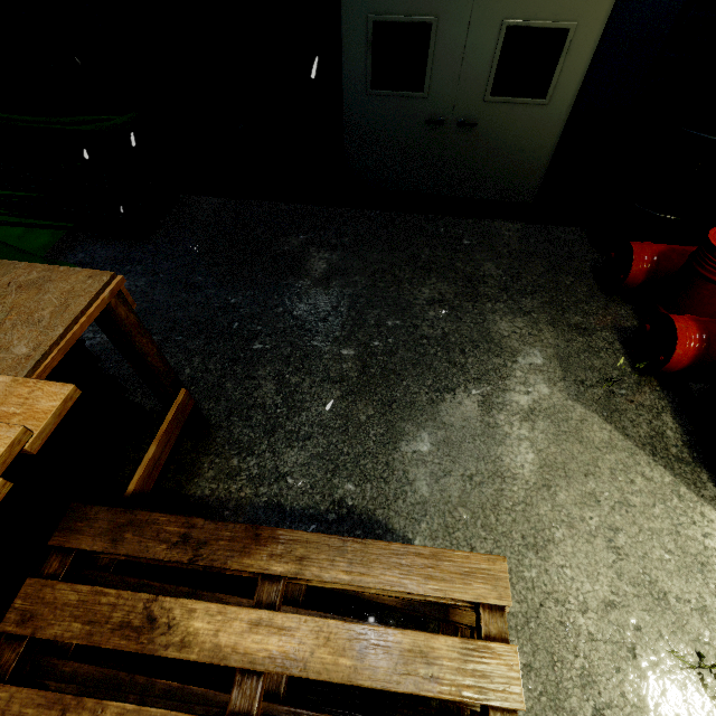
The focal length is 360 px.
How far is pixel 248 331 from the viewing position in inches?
159

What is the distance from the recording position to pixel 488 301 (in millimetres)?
4383

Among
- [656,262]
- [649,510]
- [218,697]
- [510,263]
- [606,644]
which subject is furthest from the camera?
[510,263]

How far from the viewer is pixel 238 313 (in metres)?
4.22

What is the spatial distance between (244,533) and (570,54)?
5.93 m

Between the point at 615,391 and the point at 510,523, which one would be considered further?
the point at 615,391

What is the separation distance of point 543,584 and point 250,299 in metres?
3.97

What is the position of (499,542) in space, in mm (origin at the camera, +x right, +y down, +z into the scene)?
(1078, 1402, 2727)

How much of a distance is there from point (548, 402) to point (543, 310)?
133cm

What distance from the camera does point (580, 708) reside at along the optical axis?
7.09 ft

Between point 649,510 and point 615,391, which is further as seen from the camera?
point 615,391

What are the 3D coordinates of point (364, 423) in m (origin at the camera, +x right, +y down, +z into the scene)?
(0.06, 0.61, 3.34)

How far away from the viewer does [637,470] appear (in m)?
3.08

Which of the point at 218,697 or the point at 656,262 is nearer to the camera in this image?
the point at 218,697

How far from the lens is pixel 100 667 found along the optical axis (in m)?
1.45

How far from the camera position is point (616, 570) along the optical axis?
8.59 feet

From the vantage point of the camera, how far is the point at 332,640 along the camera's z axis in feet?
4.36

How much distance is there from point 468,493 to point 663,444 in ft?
6.25

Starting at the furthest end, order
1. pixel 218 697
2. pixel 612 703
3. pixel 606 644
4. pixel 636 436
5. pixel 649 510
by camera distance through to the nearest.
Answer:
pixel 636 436, pixel 649 510, pixel 606 644, pixel 612 703, pixel 218 697

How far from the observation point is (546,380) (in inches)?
144

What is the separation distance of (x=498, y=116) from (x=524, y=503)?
486 centimetres

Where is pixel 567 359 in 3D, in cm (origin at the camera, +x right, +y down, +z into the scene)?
(224, 2, 383)

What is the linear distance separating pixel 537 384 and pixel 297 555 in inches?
119
